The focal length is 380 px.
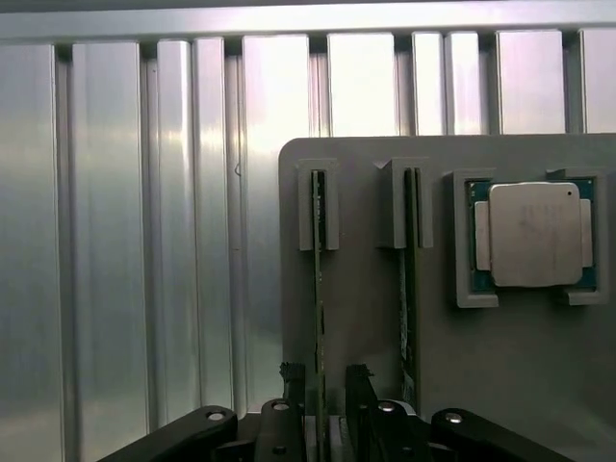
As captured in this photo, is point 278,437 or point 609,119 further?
point 609,119

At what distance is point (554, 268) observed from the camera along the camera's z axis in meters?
0.154

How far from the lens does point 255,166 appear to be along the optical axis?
174 mm

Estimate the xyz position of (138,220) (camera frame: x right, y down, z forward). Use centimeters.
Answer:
(-7.8, -0.7, 17.4)

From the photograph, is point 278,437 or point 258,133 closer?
point 278,437

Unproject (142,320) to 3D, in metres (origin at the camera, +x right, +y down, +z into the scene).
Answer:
(-0.076, 0.039, 0.174)

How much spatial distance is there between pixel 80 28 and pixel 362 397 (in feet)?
0.659

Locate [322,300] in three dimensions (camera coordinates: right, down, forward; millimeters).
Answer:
(7, 29, 167)

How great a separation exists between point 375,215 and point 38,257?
0.156m

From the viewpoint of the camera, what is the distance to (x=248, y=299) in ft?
0.570

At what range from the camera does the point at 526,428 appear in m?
0.168

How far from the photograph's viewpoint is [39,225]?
0.174 metres

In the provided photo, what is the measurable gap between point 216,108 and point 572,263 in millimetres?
169

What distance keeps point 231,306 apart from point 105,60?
12.9cm

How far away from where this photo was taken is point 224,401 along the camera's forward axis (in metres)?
0.173

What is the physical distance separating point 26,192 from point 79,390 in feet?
0.312

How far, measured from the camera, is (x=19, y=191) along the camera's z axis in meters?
0.174

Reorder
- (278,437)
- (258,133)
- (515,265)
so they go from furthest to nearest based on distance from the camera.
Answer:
(258,133)
(515,265)
(278,437)

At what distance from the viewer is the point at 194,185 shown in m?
0.176

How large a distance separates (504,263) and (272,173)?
0.106 metres

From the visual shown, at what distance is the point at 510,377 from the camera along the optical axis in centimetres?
16.7

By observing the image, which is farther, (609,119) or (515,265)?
(609,119)

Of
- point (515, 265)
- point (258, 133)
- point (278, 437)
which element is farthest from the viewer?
point (258, 133)
